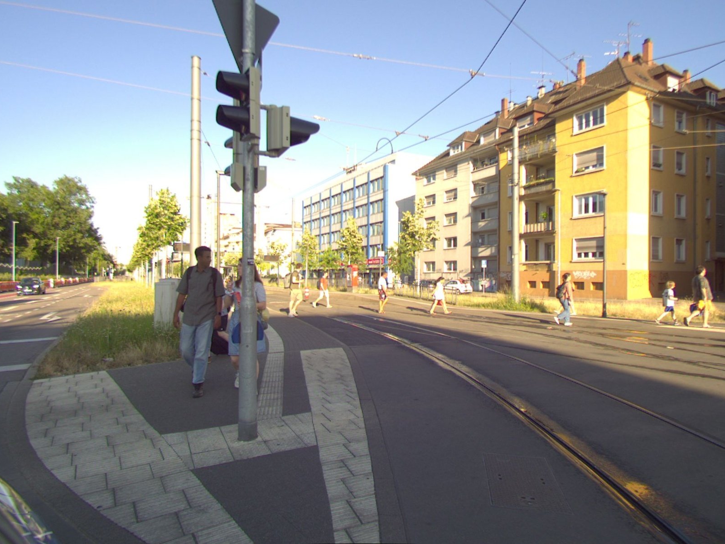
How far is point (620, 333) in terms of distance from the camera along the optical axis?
11.5 m

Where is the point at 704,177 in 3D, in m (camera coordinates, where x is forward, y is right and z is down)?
(36.09, 27.48, -7.38)

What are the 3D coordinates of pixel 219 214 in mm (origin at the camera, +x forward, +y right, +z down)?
(14169, -4485, -1747)

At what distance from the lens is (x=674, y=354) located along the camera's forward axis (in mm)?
8378

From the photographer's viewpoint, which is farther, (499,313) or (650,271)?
(650,271)

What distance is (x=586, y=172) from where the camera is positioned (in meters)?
34.8

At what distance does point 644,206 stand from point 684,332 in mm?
25054

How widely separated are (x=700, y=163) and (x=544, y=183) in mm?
11696

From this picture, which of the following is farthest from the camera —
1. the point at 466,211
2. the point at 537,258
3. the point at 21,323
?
the point at 466,211

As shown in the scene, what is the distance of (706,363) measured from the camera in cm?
744

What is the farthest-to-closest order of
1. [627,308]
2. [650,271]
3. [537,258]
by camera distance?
1. [537,258]
2. [650,271]
3. [627,308]

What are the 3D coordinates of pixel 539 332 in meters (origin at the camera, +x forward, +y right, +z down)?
(11.77, 4.62, 1.53)

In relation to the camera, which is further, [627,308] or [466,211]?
[466,211]

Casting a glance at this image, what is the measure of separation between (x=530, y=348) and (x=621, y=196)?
1128 inches

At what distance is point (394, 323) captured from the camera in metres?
14.1

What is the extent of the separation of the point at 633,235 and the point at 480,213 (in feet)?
66.1

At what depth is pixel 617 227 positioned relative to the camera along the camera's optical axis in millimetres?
32589

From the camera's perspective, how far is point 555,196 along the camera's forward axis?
130 ft

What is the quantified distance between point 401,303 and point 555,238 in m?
23.2

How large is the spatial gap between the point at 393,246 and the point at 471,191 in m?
11.0

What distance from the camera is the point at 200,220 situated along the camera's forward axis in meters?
14.6

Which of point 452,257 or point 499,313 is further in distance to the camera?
point 452,257

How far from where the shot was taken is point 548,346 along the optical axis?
9.30 meters
